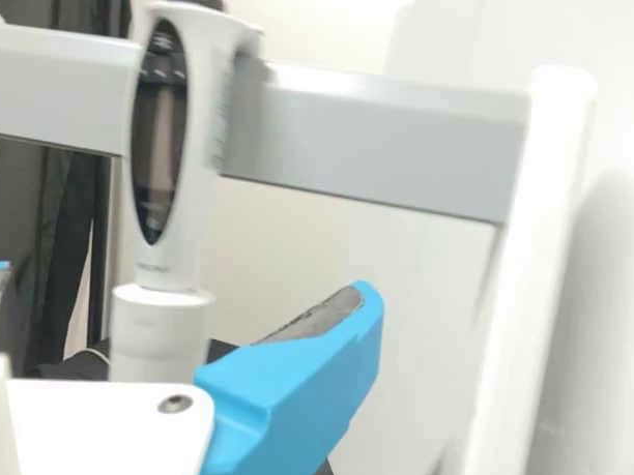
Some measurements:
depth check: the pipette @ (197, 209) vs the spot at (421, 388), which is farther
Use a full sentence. When the pipette @ (197, 209) and the spot at (421, 388) are compared by camera distance, the farther is the spot at (421, 388).
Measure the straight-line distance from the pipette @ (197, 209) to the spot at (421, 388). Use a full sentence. The actual distance between the pipette @ (197, 209) and the spot at (421, 388) is close to 20.6 centimeters.
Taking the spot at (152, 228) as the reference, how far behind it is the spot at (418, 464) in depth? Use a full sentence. The front-to-back separation from the spot at (152, 228) back to the spot at (418, 464) is 12.9 centimeters.
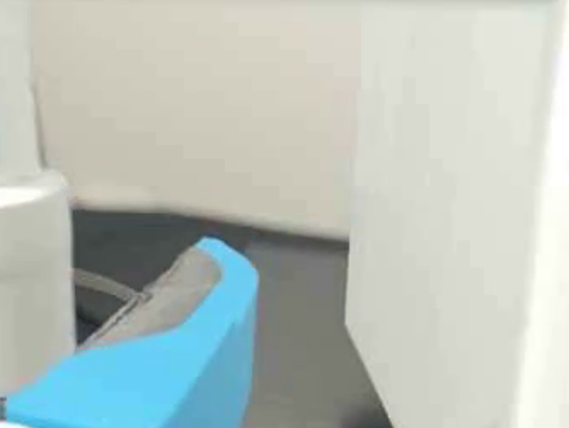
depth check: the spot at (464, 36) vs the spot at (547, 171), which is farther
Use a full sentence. When the spot at (464, 36) and the spot at (547, 171) are compared by camera distance, the farther is the spot at (464, 36).
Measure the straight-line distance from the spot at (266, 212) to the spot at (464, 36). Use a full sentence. The actual distance between the spot at (266, 212) and the spot at (464, 36) is close to 79.1 centimeters.
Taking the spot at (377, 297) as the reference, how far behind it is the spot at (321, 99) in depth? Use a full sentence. The front-to-back separation from the spot at (377, 297) back to the spot at (321, 99) is 53.8 centimeters.
